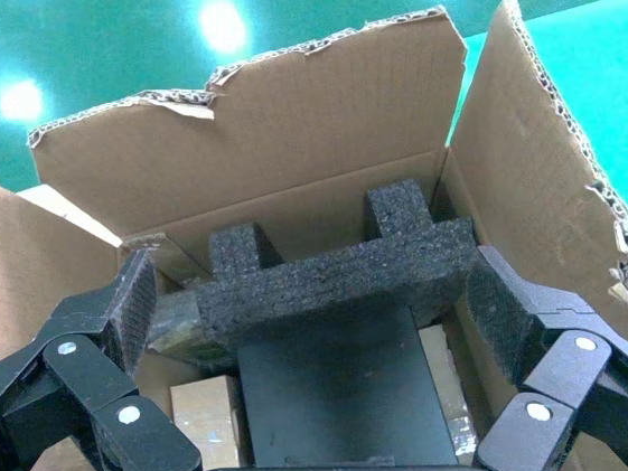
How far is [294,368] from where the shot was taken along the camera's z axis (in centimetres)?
41.9

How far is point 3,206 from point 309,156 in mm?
191

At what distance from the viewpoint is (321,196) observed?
38.5 centimetres

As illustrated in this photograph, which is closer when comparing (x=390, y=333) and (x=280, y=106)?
(x=280, y=106)

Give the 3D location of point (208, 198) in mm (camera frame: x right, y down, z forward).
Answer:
(-77, -27, 351)

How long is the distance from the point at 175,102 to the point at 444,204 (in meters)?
0.242

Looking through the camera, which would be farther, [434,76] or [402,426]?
[402,426]

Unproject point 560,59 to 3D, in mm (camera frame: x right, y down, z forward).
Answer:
(226, -163, 465)

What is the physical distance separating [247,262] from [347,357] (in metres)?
0.125

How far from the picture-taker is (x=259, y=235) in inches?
15.48

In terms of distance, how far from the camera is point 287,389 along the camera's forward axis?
415 mm

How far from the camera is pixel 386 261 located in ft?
1.191

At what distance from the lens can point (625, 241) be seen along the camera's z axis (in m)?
0.216

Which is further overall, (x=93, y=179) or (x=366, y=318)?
(x=366, y=318)

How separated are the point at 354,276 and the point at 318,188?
0.237 ft

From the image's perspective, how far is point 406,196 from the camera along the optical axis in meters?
0.381

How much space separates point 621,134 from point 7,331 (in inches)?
19.32

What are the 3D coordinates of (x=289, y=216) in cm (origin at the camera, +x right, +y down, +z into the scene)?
(-2.1, -1.6, 40.2)

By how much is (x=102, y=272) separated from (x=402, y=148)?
0.233 meters

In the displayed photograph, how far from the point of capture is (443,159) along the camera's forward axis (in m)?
0.380

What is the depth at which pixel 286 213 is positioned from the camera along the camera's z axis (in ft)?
1.298
